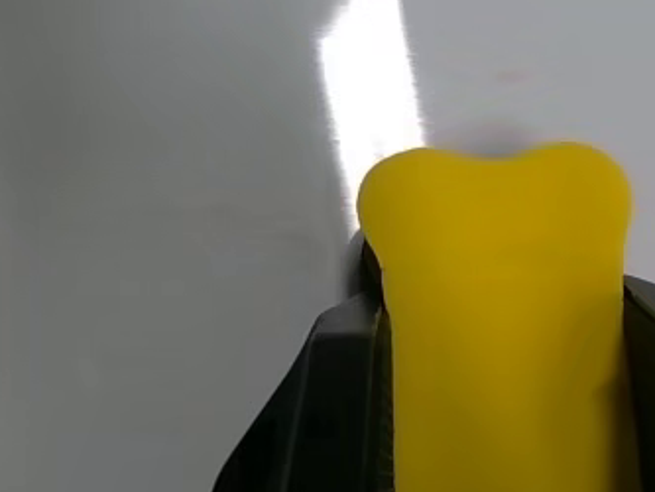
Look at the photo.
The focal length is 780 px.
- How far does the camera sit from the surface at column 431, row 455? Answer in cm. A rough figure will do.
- 8 centimeters
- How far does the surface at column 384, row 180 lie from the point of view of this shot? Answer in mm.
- 97 millimeters
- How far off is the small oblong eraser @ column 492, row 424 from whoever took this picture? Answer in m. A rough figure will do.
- 0.08 meters
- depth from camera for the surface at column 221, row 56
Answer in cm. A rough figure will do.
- 12 centimeters
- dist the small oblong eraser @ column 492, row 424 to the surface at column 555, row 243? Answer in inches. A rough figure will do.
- 1 inch
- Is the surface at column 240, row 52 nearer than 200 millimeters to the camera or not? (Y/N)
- Y
